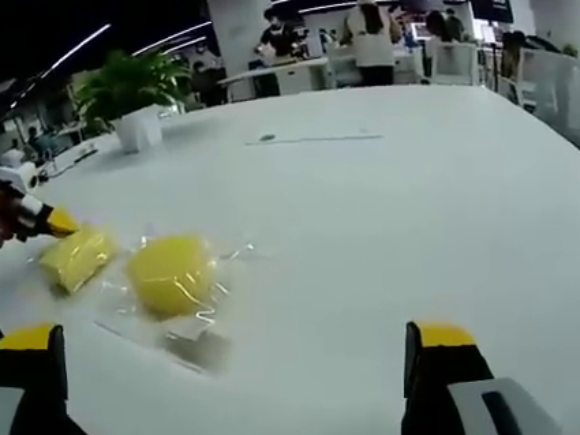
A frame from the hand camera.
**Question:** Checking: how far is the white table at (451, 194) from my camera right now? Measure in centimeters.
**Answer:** roughly 31.5 centimeters

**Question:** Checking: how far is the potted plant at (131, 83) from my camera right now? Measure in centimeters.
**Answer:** roughly 66.2 centimeters

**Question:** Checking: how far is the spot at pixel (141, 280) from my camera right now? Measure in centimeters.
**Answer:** roughly 22.5 centimeters

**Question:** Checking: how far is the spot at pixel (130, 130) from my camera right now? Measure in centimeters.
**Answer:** roughly 73.3 centimeters

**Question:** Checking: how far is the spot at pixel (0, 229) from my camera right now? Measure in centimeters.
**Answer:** roughly 25.8 centimeters

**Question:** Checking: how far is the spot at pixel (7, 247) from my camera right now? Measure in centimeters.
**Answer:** roughly 40.1 centimeters

